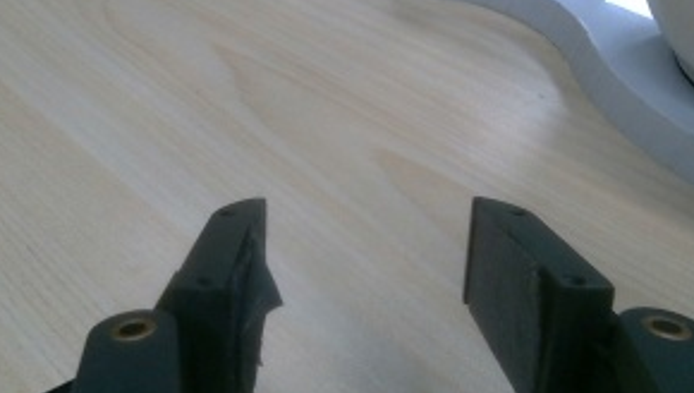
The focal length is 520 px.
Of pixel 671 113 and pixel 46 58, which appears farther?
pixel 46 58

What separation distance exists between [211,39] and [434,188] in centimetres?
11.6

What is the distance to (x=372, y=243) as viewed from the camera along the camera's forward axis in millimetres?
153

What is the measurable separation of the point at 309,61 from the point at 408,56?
4.0 cm

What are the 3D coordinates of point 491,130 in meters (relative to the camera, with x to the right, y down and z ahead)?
(0.051, -0.023, 0.186)

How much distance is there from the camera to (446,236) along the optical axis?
156 millimetres

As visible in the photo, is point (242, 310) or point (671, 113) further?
point (671, 113)

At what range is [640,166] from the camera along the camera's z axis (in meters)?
0.178

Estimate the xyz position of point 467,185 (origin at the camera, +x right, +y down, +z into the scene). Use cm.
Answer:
(3.8, -0.3, 16.9)

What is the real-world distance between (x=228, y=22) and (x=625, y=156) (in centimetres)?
16.4

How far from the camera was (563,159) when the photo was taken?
0.585 feet

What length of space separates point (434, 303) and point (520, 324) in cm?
6.1

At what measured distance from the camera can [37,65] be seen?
20.0 centimetres

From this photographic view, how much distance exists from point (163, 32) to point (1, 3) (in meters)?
0.082

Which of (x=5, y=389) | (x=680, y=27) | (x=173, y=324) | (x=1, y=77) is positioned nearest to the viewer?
(x=173, y=324)

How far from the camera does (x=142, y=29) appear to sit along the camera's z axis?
0.218m

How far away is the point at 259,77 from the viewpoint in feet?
0.655

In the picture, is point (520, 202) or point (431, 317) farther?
point (520, 202)

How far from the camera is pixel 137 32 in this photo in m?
0.217

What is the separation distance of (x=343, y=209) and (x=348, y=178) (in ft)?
0.042

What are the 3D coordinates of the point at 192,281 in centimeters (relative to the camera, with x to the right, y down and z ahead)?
(-2.1, 1.2, 7.0)

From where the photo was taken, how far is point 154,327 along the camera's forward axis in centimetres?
6.4

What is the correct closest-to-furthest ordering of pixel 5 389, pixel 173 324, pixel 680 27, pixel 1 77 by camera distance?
pixel 173 324 < pixel 5 389 < pixel 680 27 < pixel 1 77
